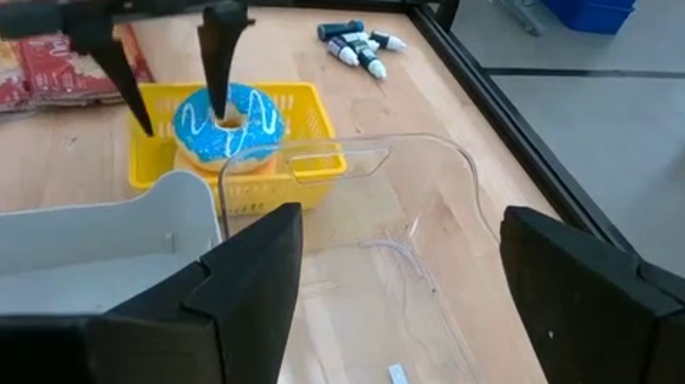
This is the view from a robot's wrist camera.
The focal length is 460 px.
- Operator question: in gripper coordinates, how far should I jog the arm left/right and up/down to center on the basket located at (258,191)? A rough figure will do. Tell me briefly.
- Move 8 cm to the left and 9 cm down.
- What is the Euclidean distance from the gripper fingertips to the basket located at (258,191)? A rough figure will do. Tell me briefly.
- Looks like 24 cm.
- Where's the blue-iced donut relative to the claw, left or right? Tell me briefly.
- For the blue-iced donut, it's left.
